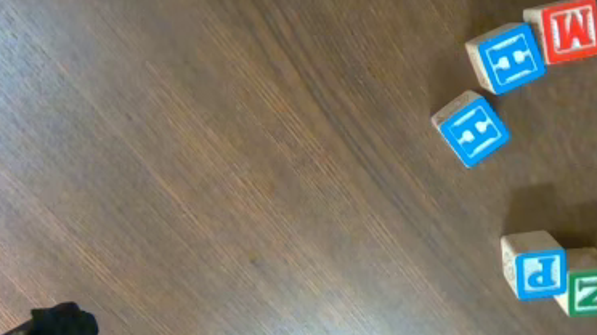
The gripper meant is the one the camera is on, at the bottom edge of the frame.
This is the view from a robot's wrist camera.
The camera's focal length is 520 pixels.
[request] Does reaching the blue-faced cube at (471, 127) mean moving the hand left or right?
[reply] right
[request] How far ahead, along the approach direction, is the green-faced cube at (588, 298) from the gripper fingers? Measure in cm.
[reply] 17.1
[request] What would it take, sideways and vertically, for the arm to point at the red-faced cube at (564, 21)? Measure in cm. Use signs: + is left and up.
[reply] (-11.3, +1.0)
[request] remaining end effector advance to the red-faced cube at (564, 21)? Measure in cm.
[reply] 20.7
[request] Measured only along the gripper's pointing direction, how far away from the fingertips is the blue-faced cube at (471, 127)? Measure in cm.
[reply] 19.4
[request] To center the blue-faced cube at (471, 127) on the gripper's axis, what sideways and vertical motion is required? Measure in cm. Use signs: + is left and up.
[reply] (-6.6, -4.6)
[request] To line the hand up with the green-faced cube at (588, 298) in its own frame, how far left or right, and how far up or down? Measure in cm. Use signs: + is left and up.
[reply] (-14.3, -15.0)
